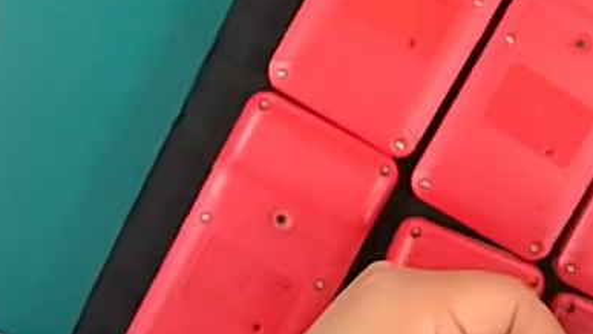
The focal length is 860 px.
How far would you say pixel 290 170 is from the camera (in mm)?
323

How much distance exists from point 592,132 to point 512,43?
0.151ft

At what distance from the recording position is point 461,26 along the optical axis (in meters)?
0.321

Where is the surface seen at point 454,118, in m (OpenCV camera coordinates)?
(0.060, -0.018, 0.322)

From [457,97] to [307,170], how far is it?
0.206ft

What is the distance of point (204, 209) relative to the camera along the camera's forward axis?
1.070 ft

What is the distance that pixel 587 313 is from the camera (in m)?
0.322

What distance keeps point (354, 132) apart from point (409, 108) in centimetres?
2.3

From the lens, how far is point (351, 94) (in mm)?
321

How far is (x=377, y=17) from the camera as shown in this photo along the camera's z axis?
0.321 m

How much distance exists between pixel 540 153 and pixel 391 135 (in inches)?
2.26

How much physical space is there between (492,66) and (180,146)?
0.123 m

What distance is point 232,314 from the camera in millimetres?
325

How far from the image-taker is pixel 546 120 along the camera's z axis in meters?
0.321

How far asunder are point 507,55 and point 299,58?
3.06 inches

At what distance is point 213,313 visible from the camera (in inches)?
12.85

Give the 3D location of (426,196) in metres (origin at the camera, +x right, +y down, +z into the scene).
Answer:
(0.050, 0.011, 0.323)

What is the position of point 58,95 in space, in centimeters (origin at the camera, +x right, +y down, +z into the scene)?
(-9.9, -2.9, 39.1)
